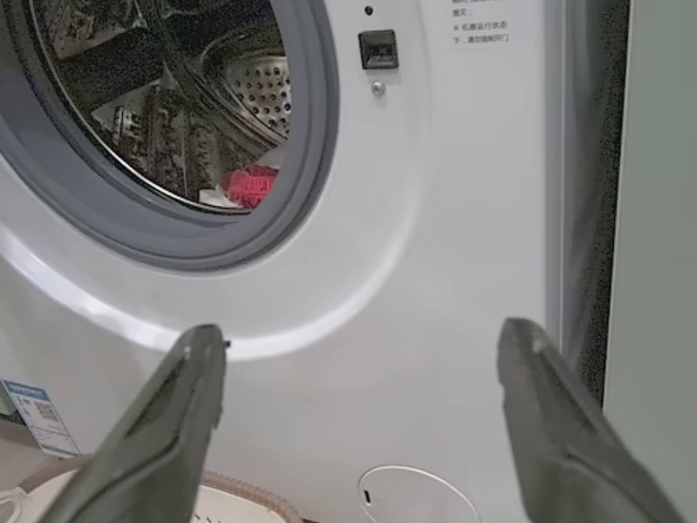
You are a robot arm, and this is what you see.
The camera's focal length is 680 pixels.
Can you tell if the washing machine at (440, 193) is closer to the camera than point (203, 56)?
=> yes
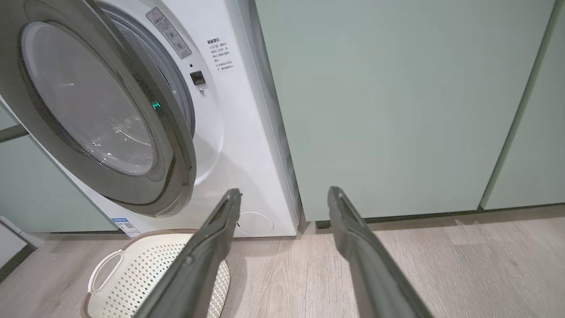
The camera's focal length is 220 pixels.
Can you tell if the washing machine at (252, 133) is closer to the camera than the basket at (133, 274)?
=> yes
